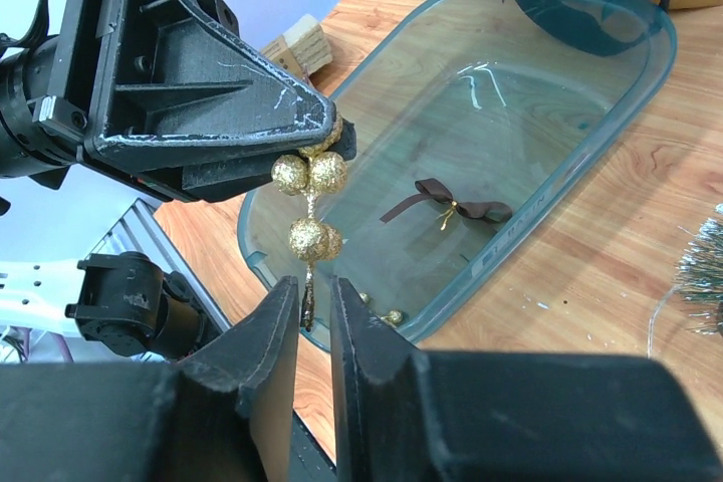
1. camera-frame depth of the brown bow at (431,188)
0.418 m.
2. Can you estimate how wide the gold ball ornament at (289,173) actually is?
0.013 m.
